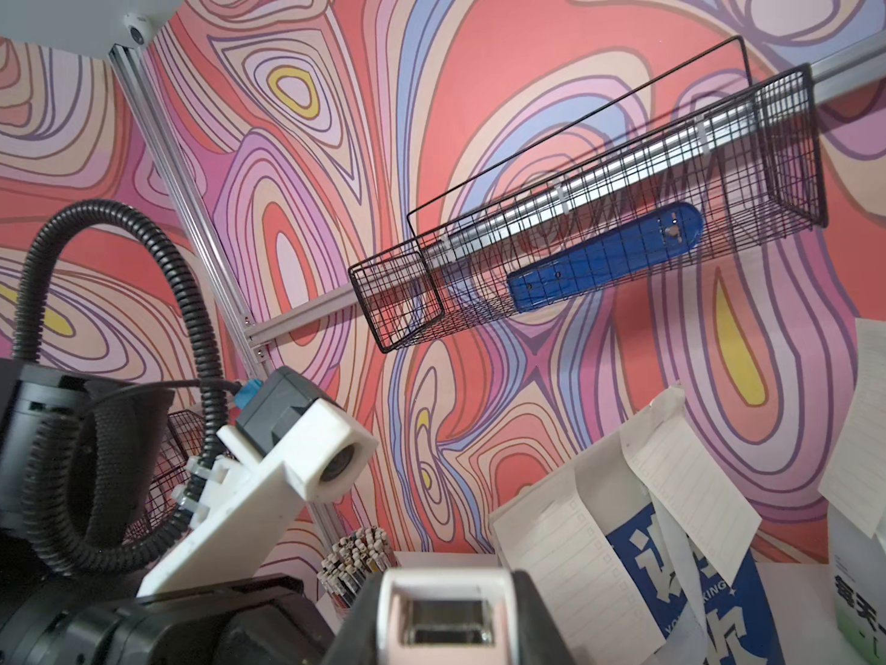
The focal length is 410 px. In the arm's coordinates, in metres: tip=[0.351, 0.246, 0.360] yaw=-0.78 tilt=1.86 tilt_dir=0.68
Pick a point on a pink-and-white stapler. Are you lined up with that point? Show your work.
Pink-and-white stapler: at (443, 661)
Going straight down, the gripper lands at: (455, 594)
Gap right in the image ≈ -0.003 m
Gap up in the image ≈ -0.014 m
Image right, in the arm's axes = (cos(yaw), sin(yaw)) = (cos(-0.78), sin(-0.78)) = (0.711, -0.703)
Image up, in the arm's axes = (-sin(yaw), cos(yaw)) = (0.703, 0.711)
Move = gap right × image right + gap up × image up = -0.003 × (0.711, -0.703) + (-0.014) × (0.703, 0.711) = (-0.012, -0.008) m
Target = tip + move = (0.351, 0.246) + (-0.012, -0.008) = (0.339, 0.238) m
Distance to move = √((-0.012)² + (-0.008)²) = 0.014 m
Lined up (within 0.02 m)? 0.014 < 0.02, so yes
